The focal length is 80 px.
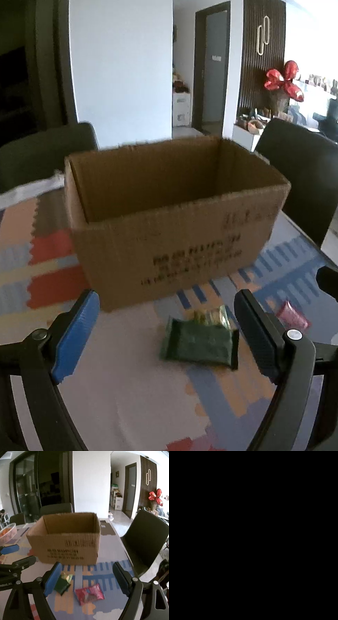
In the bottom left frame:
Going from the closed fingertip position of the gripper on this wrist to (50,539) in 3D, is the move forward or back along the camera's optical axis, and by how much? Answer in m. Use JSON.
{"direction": "forward", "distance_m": 0.083}

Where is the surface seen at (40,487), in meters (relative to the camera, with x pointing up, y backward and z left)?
(0.999, -1.238, 0.900)

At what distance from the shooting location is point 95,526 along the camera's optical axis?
0.319m

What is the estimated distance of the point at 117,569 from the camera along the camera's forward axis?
0.288 feet

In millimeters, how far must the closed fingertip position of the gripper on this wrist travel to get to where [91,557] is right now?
129

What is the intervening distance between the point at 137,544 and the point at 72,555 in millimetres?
592

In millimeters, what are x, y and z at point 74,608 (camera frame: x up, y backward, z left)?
(-208, -158, 30)

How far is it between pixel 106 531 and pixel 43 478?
1629 millimetres

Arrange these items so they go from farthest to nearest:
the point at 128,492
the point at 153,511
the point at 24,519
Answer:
1. the point at 128,492
2. the point at 153,511
3. the point at 24,519

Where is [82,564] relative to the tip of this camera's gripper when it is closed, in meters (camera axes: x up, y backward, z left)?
(-0.060, -0.155, 0.014)

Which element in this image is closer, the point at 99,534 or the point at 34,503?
the point at 99,534

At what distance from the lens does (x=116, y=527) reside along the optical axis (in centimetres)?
201.8

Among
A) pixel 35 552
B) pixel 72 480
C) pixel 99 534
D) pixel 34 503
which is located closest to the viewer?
pixel 99 534

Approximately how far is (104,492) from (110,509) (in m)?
2.353

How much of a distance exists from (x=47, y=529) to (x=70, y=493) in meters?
1.080

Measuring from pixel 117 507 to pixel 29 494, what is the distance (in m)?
3.282

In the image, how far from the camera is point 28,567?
0.881ft

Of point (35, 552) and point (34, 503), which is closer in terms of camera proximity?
point (35, 552)

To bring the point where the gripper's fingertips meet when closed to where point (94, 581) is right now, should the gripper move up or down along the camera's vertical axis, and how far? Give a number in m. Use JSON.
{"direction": "down", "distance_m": 0.108}

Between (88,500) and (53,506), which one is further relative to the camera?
(88,500)

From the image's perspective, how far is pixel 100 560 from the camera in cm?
30.7

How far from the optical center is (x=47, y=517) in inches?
12.74

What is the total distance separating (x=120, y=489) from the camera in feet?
9.669

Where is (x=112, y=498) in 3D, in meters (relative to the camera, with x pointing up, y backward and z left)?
(1.814, -3.385, -1.339)

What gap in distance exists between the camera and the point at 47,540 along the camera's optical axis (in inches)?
8.33

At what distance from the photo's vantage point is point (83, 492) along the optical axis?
1189 mm

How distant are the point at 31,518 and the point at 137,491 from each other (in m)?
2.993
